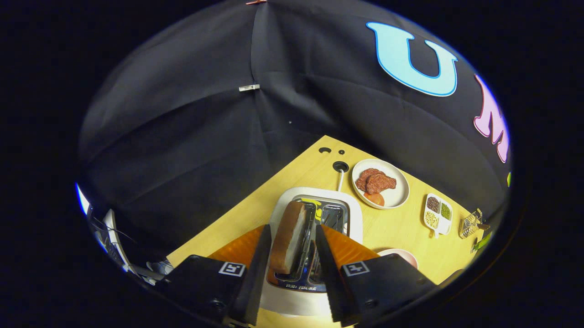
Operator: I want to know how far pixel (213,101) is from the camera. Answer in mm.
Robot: 495
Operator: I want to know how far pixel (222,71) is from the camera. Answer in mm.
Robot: 435
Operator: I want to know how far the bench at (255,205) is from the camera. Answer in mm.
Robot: 374
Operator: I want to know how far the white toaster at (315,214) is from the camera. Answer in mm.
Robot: 186
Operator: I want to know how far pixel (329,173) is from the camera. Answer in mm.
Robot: 461
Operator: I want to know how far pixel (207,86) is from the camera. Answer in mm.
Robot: 435
